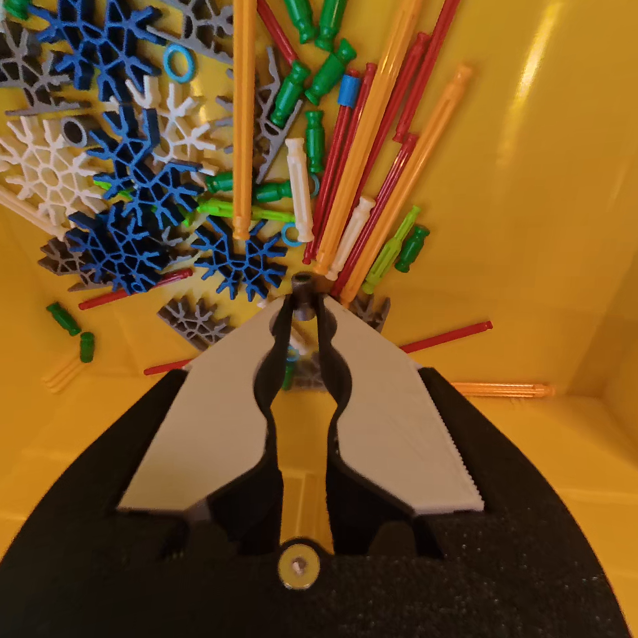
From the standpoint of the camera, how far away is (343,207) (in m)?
0.126

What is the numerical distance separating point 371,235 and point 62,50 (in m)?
0.115

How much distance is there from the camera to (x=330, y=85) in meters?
0.112

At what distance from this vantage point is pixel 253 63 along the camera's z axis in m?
0.106

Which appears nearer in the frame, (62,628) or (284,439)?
(62,628)

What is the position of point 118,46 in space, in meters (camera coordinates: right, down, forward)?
(-0.060, -0.081, 0.111)

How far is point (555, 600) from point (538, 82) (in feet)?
0.425

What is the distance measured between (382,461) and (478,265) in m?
0.101

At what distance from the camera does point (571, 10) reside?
0.341 ft

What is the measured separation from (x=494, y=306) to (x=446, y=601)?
0.415ft

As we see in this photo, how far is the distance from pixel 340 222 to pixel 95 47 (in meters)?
0.092

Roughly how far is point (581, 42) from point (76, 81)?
14.9 cm

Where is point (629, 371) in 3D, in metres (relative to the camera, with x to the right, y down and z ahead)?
(0.131, 0.023, 0.156)

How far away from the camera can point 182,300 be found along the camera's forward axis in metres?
0.159

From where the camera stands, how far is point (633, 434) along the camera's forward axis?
0.503 ft

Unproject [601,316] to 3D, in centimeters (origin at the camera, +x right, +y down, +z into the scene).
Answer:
(11.4, 0.0, 15.0)

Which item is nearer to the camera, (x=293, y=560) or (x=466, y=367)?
(x=293, y=560)

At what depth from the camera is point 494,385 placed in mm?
170

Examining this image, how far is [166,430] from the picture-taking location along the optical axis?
0.251 ft

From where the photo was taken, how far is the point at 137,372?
192 mm

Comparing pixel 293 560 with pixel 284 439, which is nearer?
pixel 293 560
